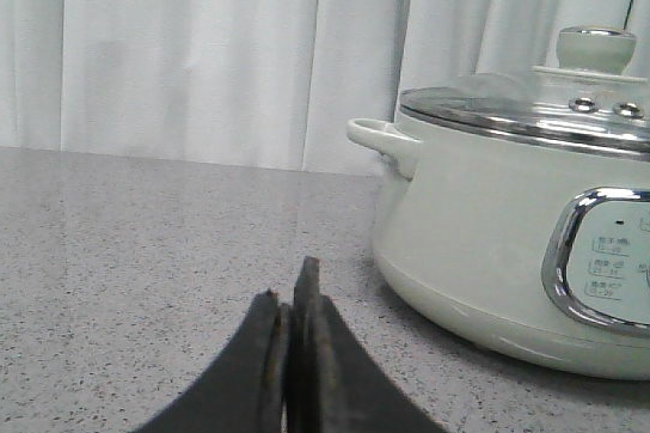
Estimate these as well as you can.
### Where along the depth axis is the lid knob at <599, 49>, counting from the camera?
36.8 centimetres

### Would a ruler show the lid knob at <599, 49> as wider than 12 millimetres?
yes

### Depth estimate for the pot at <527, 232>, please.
30.6 centimetres

